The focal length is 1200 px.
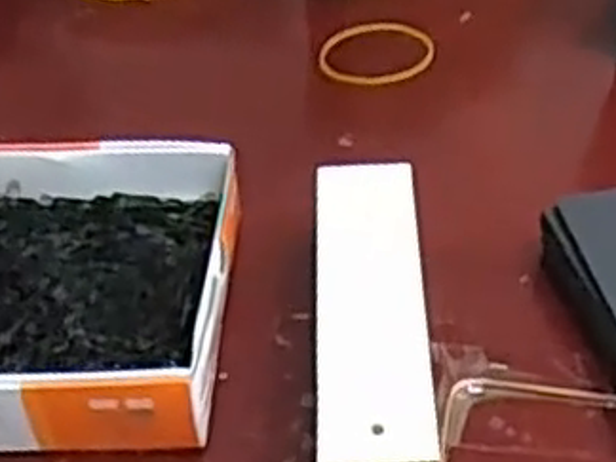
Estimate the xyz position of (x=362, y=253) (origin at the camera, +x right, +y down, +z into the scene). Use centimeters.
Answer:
(1.7, 0.7, 37.8)

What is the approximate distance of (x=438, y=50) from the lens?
523 mm

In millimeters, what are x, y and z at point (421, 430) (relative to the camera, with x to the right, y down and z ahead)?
(31, 54, 325)

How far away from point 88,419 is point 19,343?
0.043m

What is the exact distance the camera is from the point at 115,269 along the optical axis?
16.02 inches

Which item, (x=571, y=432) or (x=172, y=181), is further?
(x=172, y=181)

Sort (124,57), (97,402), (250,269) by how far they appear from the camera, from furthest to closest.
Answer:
(124,57), (250,269), (97,402)

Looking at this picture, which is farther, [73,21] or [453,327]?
[73,21]

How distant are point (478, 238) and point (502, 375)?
0.064 meters

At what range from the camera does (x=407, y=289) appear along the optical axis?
1.202 feet

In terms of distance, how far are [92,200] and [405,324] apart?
0.134 meters

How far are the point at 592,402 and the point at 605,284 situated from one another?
0.120ft

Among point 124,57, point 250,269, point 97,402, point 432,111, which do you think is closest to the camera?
point 97,402

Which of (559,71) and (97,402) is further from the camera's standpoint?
(559,71)

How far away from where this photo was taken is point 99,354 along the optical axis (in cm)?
37.7

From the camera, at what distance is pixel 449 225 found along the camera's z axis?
43.0 cm

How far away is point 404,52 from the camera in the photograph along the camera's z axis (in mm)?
518

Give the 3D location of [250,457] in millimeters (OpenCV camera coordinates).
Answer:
(-17, 66, 361)

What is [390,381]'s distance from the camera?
33.9cm

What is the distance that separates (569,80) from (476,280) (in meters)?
0.145

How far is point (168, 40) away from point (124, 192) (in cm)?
14.1

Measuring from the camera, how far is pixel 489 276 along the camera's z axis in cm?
40.9

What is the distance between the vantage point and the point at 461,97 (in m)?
0.500
